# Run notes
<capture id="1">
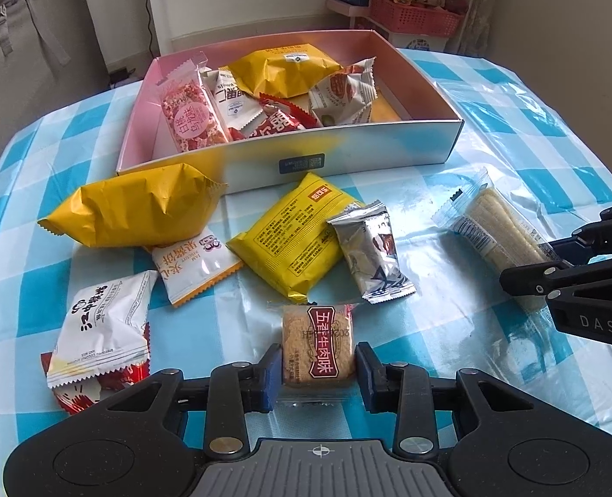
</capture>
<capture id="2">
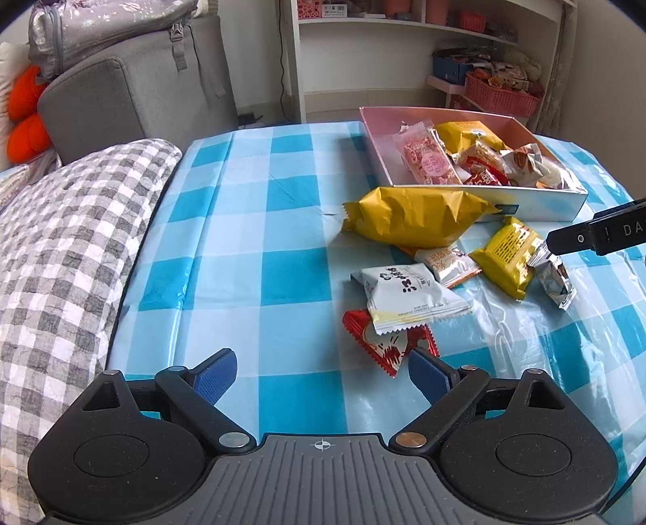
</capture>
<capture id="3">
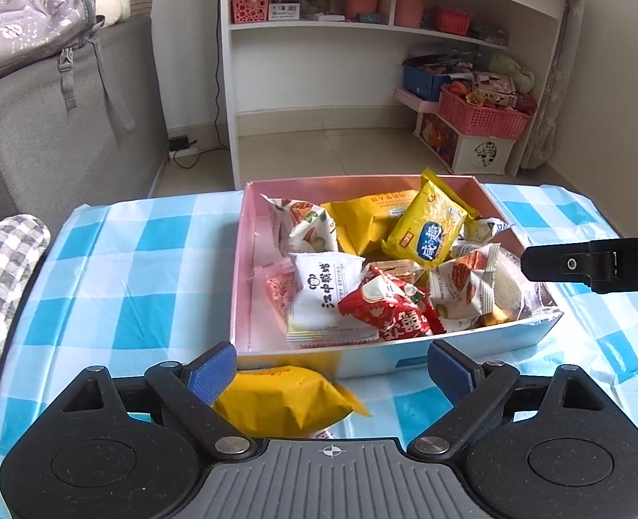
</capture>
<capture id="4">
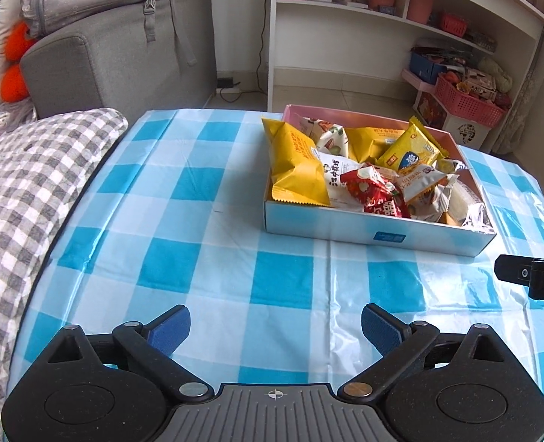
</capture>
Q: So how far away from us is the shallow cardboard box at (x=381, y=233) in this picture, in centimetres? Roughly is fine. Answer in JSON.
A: {"result_cm": 26}
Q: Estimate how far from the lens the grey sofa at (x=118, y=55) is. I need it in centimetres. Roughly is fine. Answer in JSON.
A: {"result_cm": 40}
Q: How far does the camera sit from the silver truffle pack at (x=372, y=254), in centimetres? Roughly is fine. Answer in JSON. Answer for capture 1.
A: {"result_cm": 18}
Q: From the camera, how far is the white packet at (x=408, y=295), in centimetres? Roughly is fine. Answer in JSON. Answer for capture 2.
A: {"result_cm": 19}
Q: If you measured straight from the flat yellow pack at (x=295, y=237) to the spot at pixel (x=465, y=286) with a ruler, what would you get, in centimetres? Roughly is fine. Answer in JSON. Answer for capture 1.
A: {"result_cm": 11}
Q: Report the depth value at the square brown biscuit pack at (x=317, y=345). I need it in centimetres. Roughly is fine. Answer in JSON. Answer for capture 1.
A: {"result_cm": 14}
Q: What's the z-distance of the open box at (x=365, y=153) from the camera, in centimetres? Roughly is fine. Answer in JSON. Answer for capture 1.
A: {"result_cm": 23}
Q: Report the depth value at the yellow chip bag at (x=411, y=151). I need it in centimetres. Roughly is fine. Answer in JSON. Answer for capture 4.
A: {"result_cm": 31}
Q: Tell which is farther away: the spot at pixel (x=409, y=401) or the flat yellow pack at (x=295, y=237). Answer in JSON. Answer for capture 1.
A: {"result": "flat yellow pack at (x=295, y=237)"}
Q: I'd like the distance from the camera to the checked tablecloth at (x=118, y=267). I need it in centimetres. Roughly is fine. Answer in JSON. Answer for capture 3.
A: {"result_cm": 31}
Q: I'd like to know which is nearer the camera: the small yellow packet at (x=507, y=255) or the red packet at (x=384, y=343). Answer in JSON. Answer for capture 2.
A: {"result": "red packet"}
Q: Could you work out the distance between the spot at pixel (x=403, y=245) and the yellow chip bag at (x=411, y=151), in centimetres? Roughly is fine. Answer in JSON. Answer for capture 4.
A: {"result_cm": 12}
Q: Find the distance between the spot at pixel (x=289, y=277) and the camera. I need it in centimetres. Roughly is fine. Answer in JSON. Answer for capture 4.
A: {"result_cm": 26}
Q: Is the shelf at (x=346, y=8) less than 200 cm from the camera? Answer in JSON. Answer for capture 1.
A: {"result": true}
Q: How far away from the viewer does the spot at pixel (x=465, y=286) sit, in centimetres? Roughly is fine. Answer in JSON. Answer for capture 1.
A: {"result_cm": 19}
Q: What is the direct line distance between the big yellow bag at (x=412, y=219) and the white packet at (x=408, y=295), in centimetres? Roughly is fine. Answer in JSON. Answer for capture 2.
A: {"result_cm": 7}
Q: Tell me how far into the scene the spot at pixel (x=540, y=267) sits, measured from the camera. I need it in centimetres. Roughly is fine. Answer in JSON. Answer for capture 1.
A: {"result_cm": 14}
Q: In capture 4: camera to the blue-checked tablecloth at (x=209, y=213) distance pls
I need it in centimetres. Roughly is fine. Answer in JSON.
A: {"result_cm": 31}
